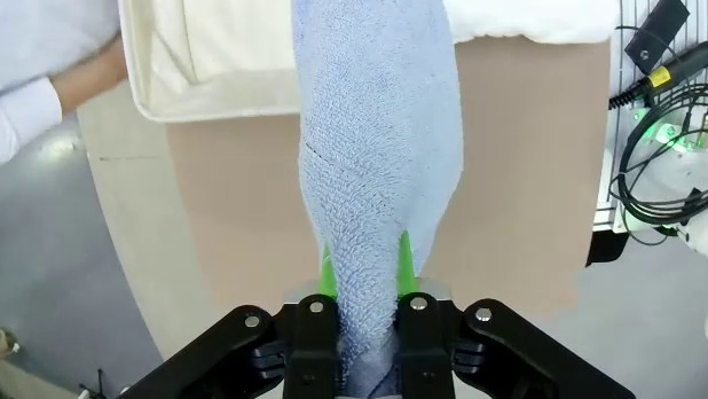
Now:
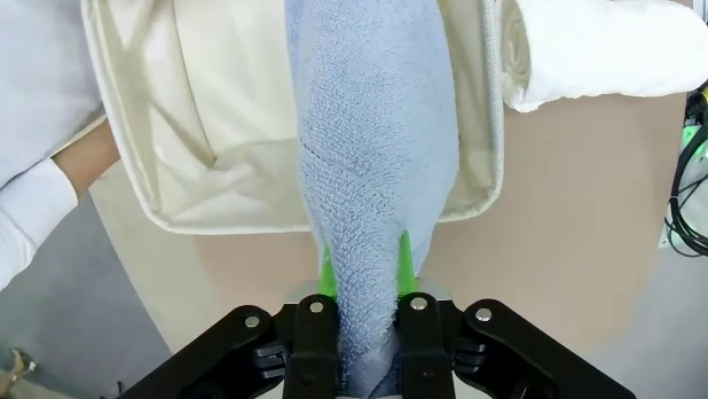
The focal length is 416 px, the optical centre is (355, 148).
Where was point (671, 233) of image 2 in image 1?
[626, 216]
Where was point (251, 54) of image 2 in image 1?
[235, 1]
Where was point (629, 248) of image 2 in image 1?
[565, 204]
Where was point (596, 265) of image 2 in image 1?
[532, 218]
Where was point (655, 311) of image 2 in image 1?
[636, 337]
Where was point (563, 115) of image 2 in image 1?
[486, 63]
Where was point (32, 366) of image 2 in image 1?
[16, 347]
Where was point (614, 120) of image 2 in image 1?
[536, 72]
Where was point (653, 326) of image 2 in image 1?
[634, 353]
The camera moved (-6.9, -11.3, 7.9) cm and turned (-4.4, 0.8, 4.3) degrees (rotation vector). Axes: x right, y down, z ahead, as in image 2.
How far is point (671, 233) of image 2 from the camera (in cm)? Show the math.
In image 1: (626, 216)
Lens distortion: too large to triangulate
Depth ≈ 57.4 cm
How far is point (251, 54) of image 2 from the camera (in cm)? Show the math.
In image 1: (235, 1)
Lens distortion: too large to triangulate
Depth ≈ 36.9 cm
